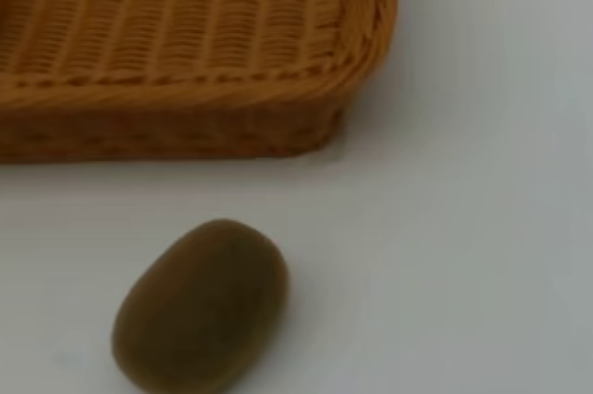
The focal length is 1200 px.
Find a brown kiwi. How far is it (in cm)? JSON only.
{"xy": [199, 314], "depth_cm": 45.4}
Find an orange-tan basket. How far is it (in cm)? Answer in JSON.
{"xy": [192, 6], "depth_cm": 64.8}
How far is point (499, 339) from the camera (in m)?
0.475
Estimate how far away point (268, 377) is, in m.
0.471
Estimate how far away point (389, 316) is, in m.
0.487
